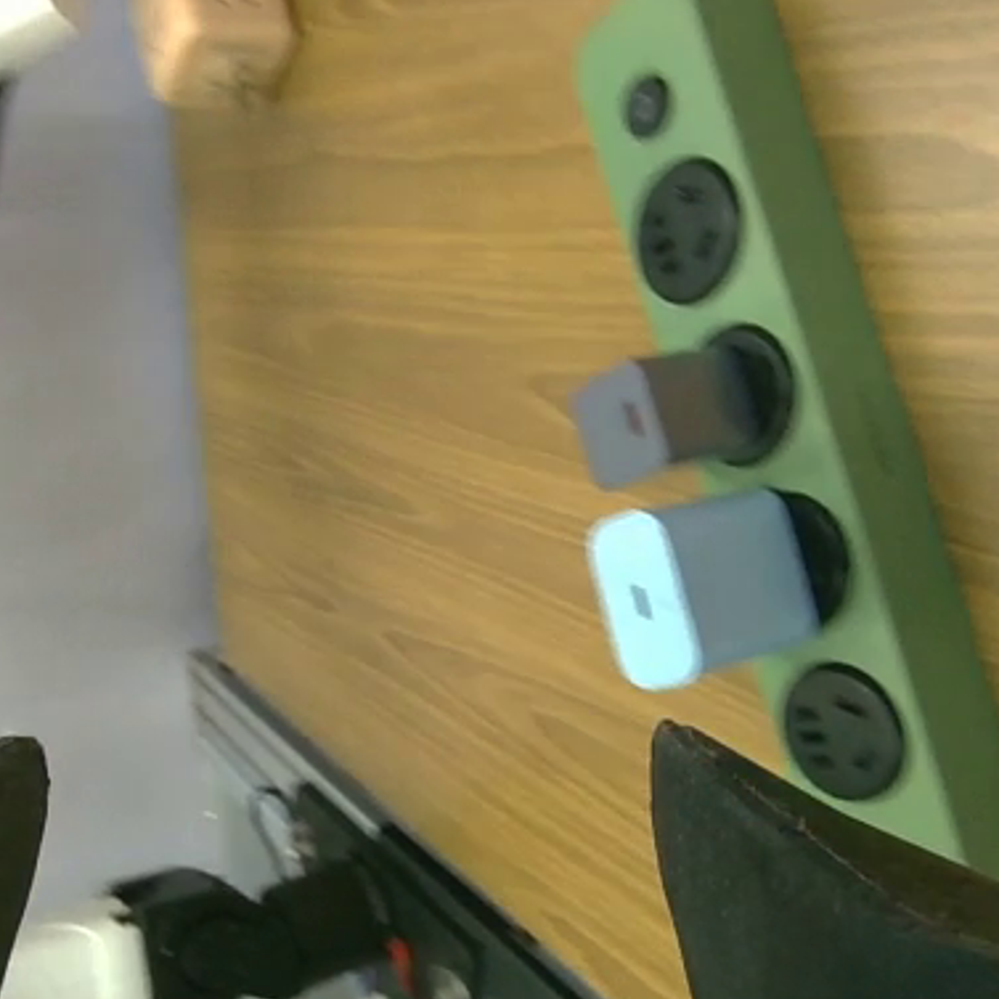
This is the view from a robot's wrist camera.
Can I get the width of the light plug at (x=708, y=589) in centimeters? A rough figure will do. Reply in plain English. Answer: Just about 5 cm.
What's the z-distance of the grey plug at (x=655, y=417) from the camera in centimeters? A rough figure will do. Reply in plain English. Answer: 24 cm.
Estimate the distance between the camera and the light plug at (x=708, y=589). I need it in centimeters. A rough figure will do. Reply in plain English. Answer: 24 cm, roughly.
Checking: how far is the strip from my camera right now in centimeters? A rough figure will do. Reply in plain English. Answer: Looks like 24 cm.
